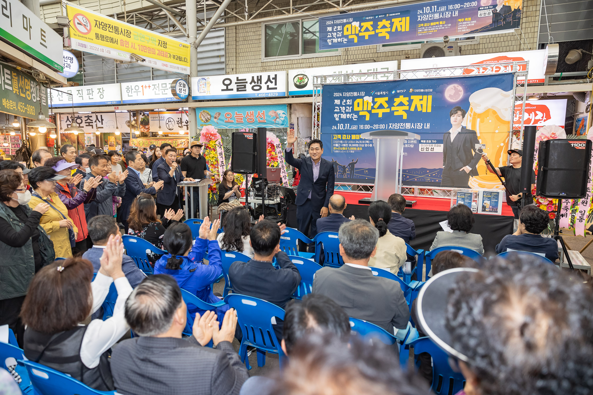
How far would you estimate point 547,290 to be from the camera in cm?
66

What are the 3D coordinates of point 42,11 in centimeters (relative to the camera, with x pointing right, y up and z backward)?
(-967, 710, -1330)

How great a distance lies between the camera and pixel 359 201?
5754mm

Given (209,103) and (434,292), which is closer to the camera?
(434,292)

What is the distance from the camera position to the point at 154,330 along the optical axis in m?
1.32

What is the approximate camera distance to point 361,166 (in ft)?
23.8

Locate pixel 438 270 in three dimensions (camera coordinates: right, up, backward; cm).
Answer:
(85, -43, -209)

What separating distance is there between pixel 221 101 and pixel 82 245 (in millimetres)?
7846

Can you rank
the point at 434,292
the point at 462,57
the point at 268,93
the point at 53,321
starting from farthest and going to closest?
the point at 268,93 → the point at 462,57 → the point at 53,321 → the point at 434,292

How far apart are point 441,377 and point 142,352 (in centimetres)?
140

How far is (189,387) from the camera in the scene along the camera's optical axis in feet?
3.97

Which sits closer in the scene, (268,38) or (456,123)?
(456,123)

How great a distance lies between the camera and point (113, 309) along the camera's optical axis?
241 centimetres

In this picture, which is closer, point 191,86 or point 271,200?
point 271,200

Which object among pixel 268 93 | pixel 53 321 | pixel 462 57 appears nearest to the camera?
pixel 53 321

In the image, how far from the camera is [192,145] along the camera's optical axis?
6762mm

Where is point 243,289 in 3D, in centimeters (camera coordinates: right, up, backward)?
(-35, -61, -231)

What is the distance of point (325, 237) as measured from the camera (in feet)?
11.6

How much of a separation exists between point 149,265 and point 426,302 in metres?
3.09

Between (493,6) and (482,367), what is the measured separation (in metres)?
7.36

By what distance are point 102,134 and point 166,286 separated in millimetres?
16002

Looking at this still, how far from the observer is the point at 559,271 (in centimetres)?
74

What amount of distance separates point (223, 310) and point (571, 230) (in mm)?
7063
